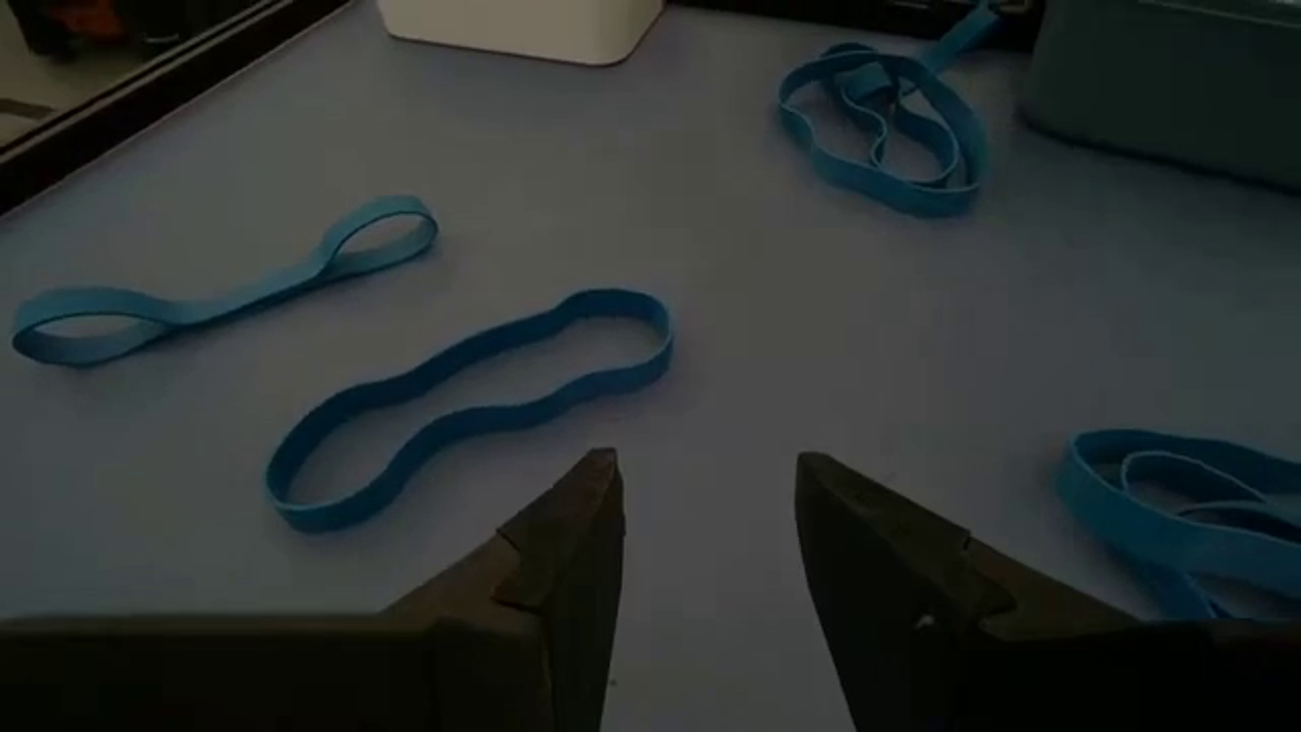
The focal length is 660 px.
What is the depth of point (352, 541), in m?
0.210
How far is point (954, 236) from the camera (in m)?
0.320
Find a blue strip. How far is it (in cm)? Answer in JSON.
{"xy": [594, 303], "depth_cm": 27.6}
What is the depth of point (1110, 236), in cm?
32.3
